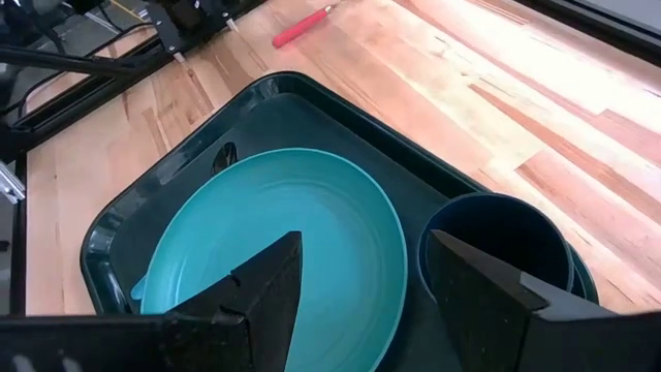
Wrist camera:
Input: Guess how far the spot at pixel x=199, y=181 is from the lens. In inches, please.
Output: That's 16.3 inches.
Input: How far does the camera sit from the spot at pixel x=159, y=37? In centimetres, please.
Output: Approximately 57.3 centimetres.
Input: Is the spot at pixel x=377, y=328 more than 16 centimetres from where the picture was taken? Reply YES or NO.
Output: YES.
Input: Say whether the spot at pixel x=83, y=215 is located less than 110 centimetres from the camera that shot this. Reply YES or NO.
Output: YES.
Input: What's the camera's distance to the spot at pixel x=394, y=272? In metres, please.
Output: About 0.282 metres.
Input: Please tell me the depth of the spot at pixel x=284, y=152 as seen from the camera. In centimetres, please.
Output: That's 35.8 centimetres.
